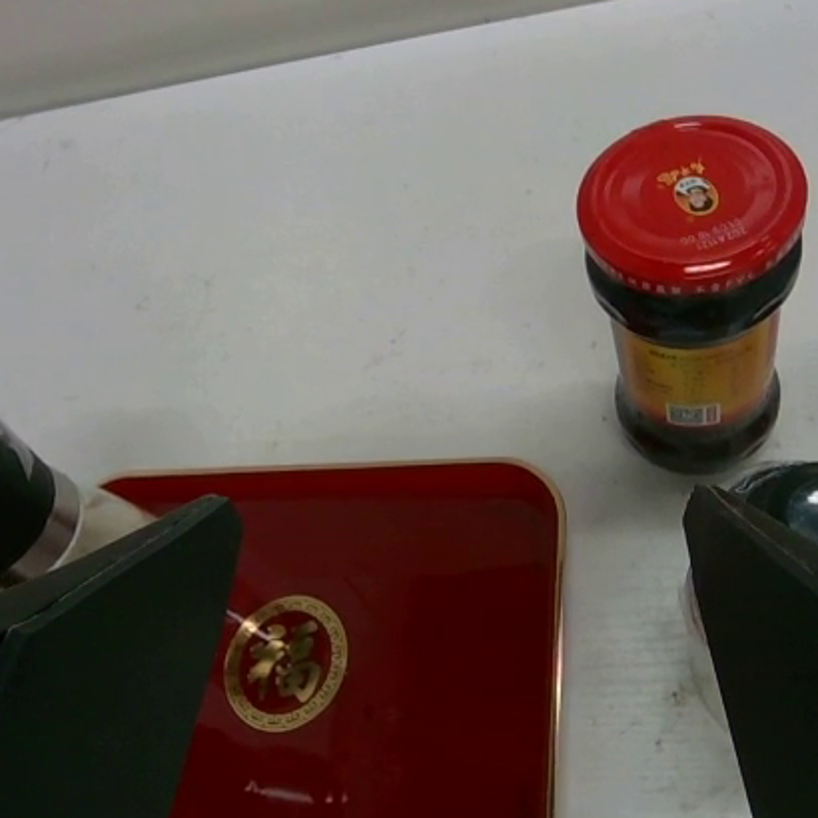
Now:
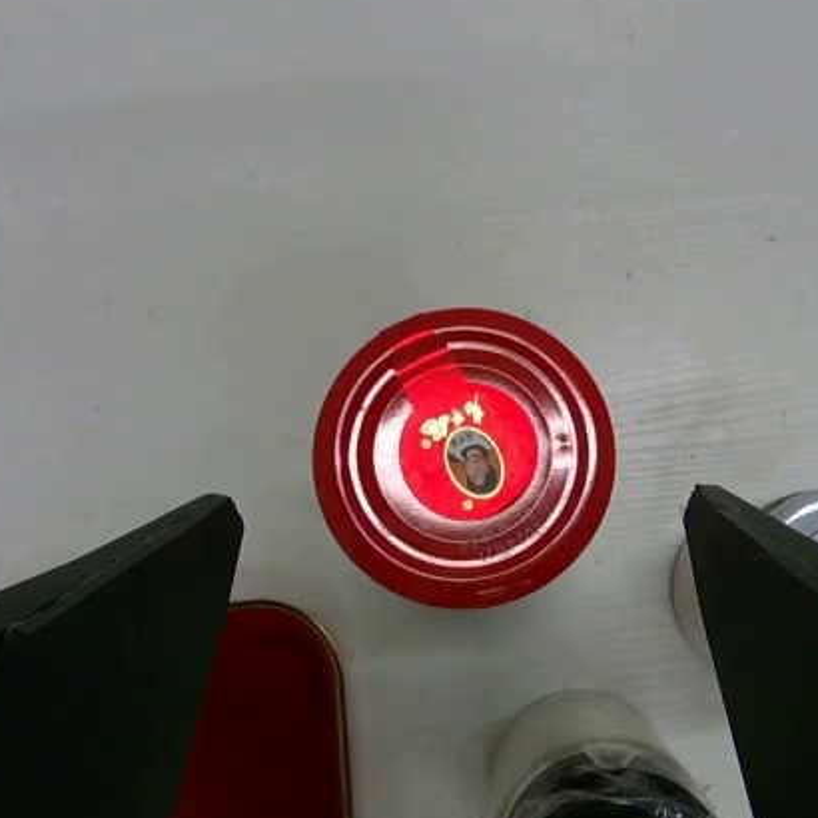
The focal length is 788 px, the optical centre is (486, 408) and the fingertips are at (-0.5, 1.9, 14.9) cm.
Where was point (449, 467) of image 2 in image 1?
[677, 198]
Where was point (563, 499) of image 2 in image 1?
[764, 213]
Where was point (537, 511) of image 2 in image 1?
[743, 220]
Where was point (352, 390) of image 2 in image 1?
[609, 159]
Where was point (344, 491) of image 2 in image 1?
[599, 215]
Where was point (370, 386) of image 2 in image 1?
[622, 156]
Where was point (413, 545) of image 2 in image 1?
[648, 242]
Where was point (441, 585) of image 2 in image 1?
[666, 266]
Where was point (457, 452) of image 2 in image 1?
[683, 190]
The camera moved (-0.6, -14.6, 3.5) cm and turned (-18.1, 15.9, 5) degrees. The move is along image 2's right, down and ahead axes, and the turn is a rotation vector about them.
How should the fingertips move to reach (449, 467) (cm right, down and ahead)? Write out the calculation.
In image 1: (677, 198)
Lens distortion: small
Corrected for the turn = (677, 198) rotated by (18.1, -15.9, -5) degrees = (432, -103)
Shift in y = -103 - 467 = -570 px
Pixels from centre = -103 - 408 = -511 px
Depth = (focal length · move down - pixels from centre · move ahead) / shift = (788 · (-14.6) - (-511) · 3.5) / (-570) = (-11504.8 - (-1788.5)) / (-570) = -9716.3 / (-570) = 17.0 cm
Right of the camera = (x - centre x) · depth / focal length = (449 - 486) · 17.0 / 788 = -0.8 cm
Down from the camera = (y - centre y) · depth / focal length = (467 - 408) · 17.0 / 788 = 1.3 cm
Offset = (right, down, depth) - fingertips = (-0.8, 1.3, 17.0) - (-0.5, 1.9, 14.9) = (-0.3, -0.6, 2.1) cm
Between the fingers? no
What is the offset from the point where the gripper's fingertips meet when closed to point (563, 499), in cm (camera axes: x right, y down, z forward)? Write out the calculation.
In image 1: (764, 213)
Lens distortion: small
Corrected for the turn = (764, 213) rotated by (18.1, -15.9, -5) degrees = (525, -81)
Shift in y = -81 - 499 = -580 px
Pixels from centre = -81 - 408 = -489 px
Depth = (focal length · move down - pixels from centre · move ahead) / shift = (788 · (-14.6) - (-489) · 3.5) / (-580) = (-11504.8 - (-1711.5)) / (-580) = -9793.3 / (-580) = 16.9 cm
Right of the camera = (x - centre x) · depth / focal length = (563 - 486) · 16.9 / 788 = 1.7 cm
Down from the camera = (y - centre y) · depth / focal length = (499 - 408) · 16.9 / 788 = 2.0 cm
Offset = (right, down, depth) - fingertips = (1.7, 2.0, 16.9) - (-0.5, 1.9, 14.9) = (2.2, 0.1, 2.0) cm
Between the fingers? maybe
